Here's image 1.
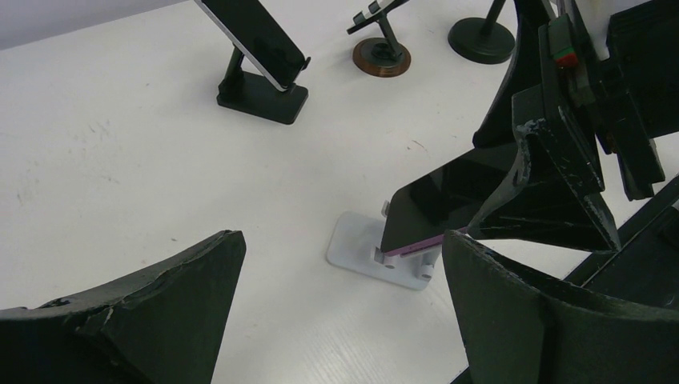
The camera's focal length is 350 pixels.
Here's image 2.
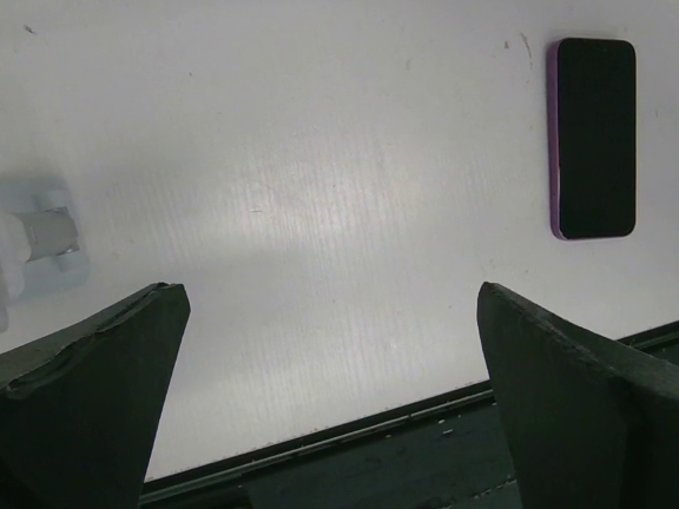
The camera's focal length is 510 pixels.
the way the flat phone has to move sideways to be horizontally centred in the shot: left.
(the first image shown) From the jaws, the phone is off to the left as seen in the photo.
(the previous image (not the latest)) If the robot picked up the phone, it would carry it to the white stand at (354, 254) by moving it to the right in the frame.
